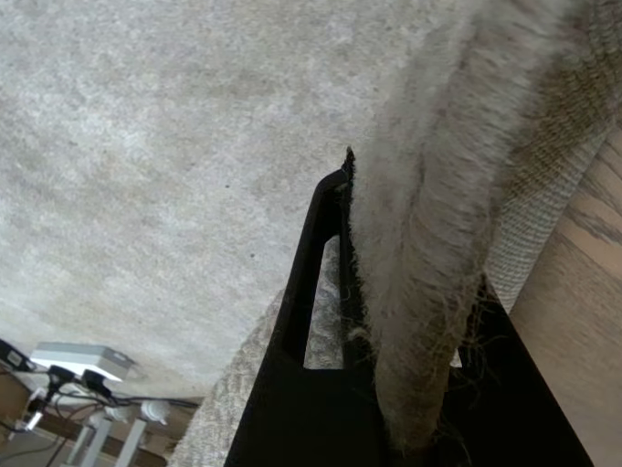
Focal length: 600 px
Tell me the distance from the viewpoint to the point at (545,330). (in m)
0.391m

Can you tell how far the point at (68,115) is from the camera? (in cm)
36.6cm

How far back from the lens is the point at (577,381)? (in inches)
17.2in

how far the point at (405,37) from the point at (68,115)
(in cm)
22.9cm

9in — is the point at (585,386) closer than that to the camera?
Nope

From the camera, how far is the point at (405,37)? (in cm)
23.5cm

